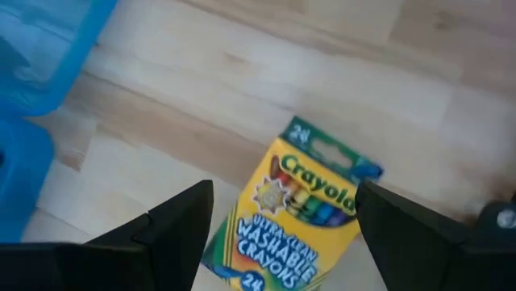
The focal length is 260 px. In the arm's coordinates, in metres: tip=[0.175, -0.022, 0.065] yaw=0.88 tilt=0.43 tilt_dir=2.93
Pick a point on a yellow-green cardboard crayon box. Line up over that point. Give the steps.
Yellow-green cardboard crayon box: at (287, 231)
Spot straight below the gripper: (296, 178)
Error right in the picture ≈ -0.005 m
Error up in the picture ≈ -0.033 m
Picture right, in the arm's axes = (cos(yaw), sin(yaw)) = (cos(0.88), sin(0.88)) = (0.637, 0.771)
Picture up, in the arm's axes = (-sin(yaw), cos(yaw)) = (-0.771, 0.637)
Move = error right * picture right + error up * picture up = -0.005 * (0.637, 0.771) + (-0.033) * (-0.771, 0.637) = (0.022, -0.025) m
Target = tip + move = (0.175, -0.022) + (0.022, -0.025) = (0.197, -0.047) m
Distance to move = sqrt(0.022^2 + (-0.025)^2) = 0.033 m
Lined up to begin with (within 0.02 m)? 0.033 >= 0.02, so no
